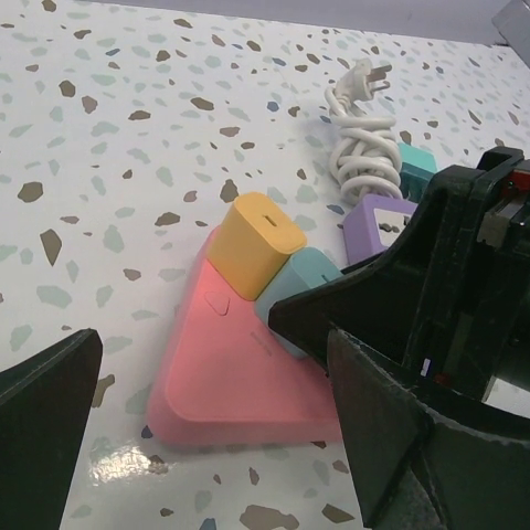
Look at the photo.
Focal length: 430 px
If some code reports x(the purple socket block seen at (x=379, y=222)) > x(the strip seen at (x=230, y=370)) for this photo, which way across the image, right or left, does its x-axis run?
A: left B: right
B

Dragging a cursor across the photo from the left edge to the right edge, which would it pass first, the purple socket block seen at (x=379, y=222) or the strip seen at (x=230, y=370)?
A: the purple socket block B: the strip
B

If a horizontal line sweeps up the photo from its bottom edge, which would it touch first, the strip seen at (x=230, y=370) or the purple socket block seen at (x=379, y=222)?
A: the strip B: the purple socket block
A

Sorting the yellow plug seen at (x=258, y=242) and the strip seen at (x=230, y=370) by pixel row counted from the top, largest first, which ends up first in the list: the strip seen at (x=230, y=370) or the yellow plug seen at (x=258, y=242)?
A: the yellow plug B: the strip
B

